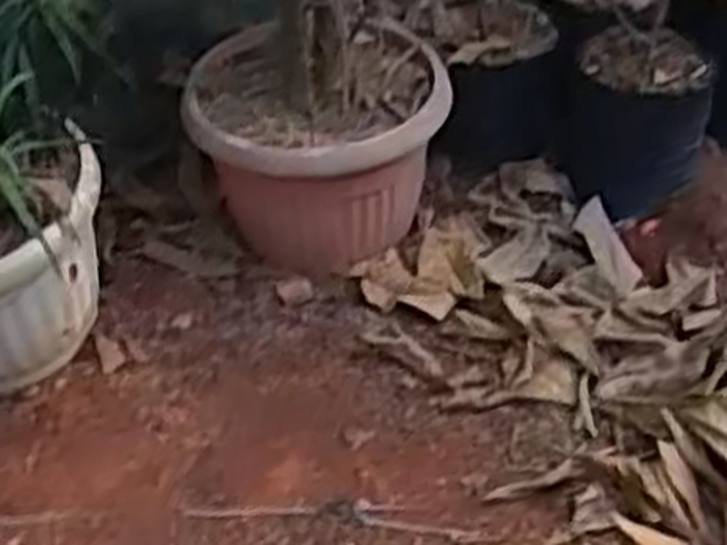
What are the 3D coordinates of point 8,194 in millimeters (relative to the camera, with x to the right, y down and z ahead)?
(-429, -94, 1490)

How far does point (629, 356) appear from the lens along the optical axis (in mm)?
1651

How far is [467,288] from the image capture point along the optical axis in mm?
1768

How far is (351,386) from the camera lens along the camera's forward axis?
5.490 ft

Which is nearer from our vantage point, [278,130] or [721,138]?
[278,130]

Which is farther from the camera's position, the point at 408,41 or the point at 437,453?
the point at 408,41

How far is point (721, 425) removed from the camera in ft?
4.906

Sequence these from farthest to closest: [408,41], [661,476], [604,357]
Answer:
[408,41], [604,357], [661,476]

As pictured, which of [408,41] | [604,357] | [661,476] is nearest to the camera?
[661,476]

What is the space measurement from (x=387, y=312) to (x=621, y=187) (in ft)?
1.375

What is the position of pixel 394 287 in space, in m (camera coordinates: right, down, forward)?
(0.045, 0.022, 1.807)

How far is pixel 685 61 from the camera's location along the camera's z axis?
5.925ft

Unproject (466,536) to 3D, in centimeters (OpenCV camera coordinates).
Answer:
(12.4, 31.8, 149.6)

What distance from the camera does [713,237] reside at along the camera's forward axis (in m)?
1.861

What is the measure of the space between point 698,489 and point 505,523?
23.3cm

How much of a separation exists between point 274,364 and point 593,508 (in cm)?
47.8

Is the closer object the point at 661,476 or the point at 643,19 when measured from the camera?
the point at 661,476

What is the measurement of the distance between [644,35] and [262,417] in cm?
79.8

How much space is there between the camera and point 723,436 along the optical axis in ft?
4.892

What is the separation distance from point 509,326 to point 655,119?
0.394 m

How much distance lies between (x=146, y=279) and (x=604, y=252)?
2.278 feet

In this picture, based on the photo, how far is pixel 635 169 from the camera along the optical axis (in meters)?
1.875

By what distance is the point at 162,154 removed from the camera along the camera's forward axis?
191.0 centimetres
